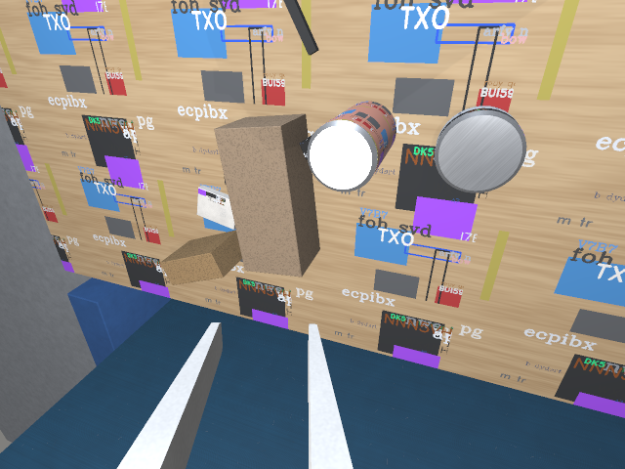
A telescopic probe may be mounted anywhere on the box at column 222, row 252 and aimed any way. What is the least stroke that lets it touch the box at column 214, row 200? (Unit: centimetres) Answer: 0.5
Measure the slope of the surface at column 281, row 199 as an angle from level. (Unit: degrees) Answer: 0
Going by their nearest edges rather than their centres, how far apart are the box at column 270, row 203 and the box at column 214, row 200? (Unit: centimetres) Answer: 3.3
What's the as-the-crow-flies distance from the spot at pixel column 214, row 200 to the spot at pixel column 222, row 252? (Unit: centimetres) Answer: 7.9
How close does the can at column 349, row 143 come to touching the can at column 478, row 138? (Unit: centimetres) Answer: 4.5
